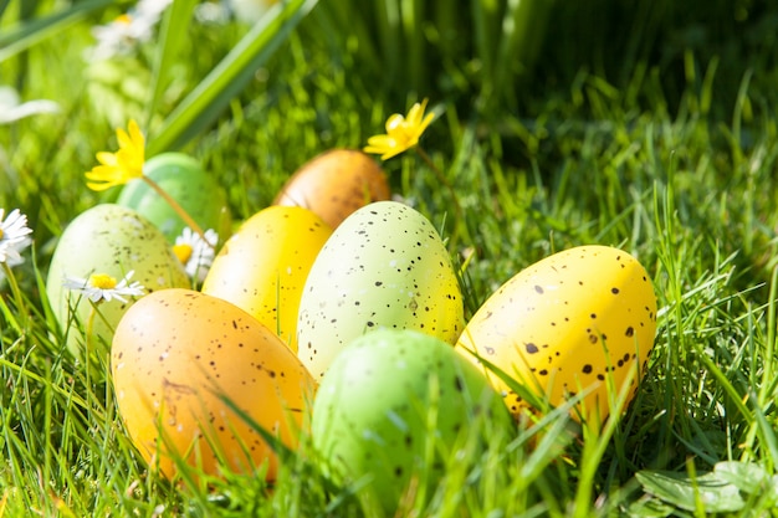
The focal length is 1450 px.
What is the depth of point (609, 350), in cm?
33.1
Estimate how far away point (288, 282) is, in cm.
37.4
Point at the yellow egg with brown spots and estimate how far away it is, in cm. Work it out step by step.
Pixel: (205, 385)
Opposite edges: (118, 328), (295, 442)
Size in pixels = √((295 - 118)² + (442 - 328)²) = 211 px
Real size ≈ 4.8 cm
Distance from the camera = focal length · real size / size in pixels = 1450 · 4.8 / 211 = 33.0 cm
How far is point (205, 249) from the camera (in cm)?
41.9
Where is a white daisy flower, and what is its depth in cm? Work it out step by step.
Pixel: (105, 287)
Opposite edges: (62, 285), (144, 290)
Size in pixels = √((144 - 62)² + (290 - 285)²) = 82 px
Real size ≈ 2.1 cm
Distance from the camera = focal length · real size / size in pixels = 1450 · 2.1 / 82 = 37.1 cm
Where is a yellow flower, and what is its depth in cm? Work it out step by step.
Pixel: (119, 160)
Opposite edges: (96, 189), (142, 133)
Size in pixels = √((142 - 96)² + (189 - 133)²) = 72 px
Real size ≈ 2.0 cm
Distance from the camera = focal length · real size / size in pixels = 1450 · 2.0 / 72 = 40.3 cm
